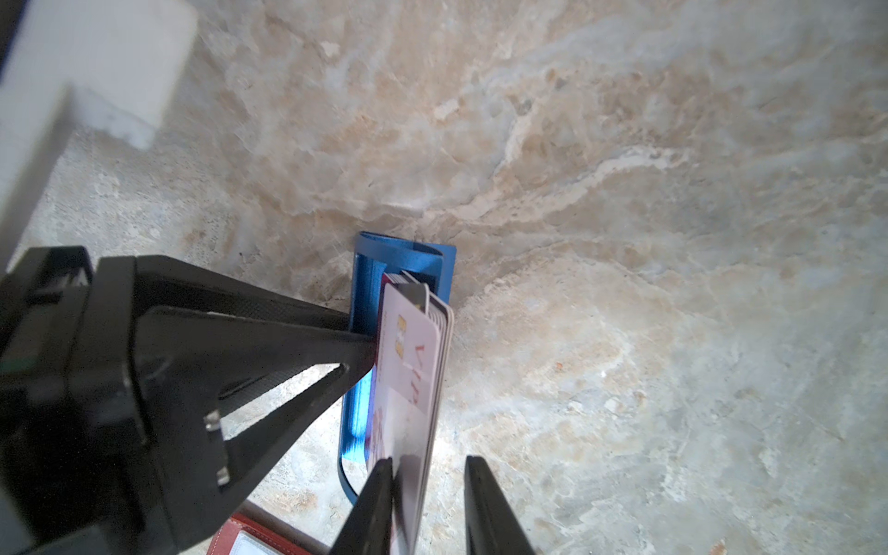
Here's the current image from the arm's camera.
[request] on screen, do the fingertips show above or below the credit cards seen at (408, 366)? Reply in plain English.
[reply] In the shot, the fingertips are below the credit cards seen at (408, 366).
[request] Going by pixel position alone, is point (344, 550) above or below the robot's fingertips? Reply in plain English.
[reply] Point (344, 550) appears below the robot's fingertips in the photo.
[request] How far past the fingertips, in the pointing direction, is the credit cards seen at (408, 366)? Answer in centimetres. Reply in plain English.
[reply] Looking down the gripper's axis, the fingertips are behind the credit cards seen at (408, 366) by 1.5 centimetres.
